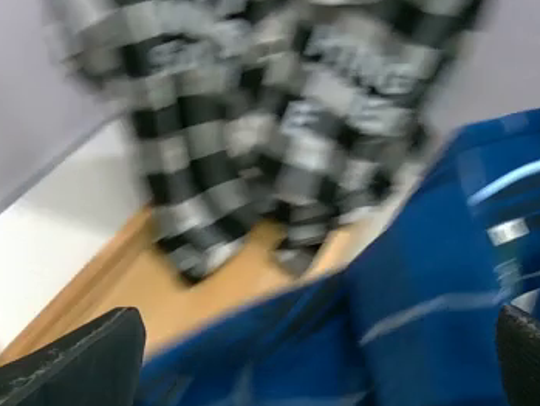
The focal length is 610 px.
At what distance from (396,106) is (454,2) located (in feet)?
0.386

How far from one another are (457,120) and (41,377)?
2.529 ft

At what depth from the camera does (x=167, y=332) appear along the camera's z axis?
642 millimetres

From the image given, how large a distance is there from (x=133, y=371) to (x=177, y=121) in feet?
1.916

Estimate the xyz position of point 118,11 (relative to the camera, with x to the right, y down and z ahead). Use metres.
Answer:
(-0.146, -0.184, 0.607)

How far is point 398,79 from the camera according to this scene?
619 millimetres

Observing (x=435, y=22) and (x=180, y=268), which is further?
(x=180, y=268)

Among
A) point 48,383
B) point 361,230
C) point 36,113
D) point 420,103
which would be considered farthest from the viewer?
point 36,113

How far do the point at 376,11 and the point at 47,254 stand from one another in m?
0.469

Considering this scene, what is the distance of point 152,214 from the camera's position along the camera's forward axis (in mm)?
705

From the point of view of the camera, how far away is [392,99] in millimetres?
632

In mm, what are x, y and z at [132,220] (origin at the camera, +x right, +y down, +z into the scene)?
(-157, 21, 703)

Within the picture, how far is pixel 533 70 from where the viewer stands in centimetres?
72.1

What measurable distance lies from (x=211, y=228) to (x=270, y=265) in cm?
8.2

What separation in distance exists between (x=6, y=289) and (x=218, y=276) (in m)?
0.242

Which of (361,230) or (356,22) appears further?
(361,230)

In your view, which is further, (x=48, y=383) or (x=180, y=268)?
(x=180, y=268)

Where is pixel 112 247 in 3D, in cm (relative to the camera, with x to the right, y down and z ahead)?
(-17.3, 4.9, 67.6)

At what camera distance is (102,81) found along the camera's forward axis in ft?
2.273

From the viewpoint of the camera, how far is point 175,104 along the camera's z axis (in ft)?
2.311

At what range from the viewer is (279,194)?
2.241 feet

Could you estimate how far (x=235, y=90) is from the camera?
0.672 metres

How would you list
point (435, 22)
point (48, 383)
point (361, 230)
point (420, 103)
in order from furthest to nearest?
point (361, 230) > point (420, 103) > point (435, 22) > point (48, 383)
